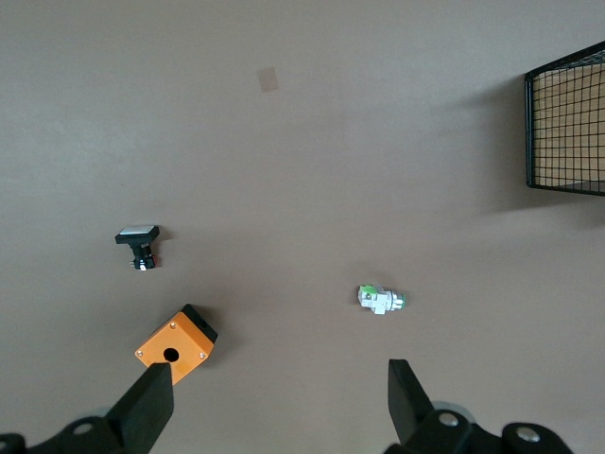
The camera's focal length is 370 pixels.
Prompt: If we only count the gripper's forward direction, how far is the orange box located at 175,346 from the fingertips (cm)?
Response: 32.4cm

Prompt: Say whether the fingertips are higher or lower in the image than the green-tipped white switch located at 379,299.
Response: Lower

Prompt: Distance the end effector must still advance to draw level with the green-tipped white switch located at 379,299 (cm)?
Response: 34.9cm

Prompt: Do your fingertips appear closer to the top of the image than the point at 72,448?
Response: Yes

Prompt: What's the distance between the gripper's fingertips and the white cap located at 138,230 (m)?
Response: 0.415m

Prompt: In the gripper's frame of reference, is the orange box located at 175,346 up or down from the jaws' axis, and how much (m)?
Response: Down: 0.124m

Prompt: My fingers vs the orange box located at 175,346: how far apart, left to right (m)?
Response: Left: 0.168m

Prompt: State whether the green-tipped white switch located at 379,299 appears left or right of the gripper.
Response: Right

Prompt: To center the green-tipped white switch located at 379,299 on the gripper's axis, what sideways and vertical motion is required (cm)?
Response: Right: 11.4cm, then down: 6.5cm

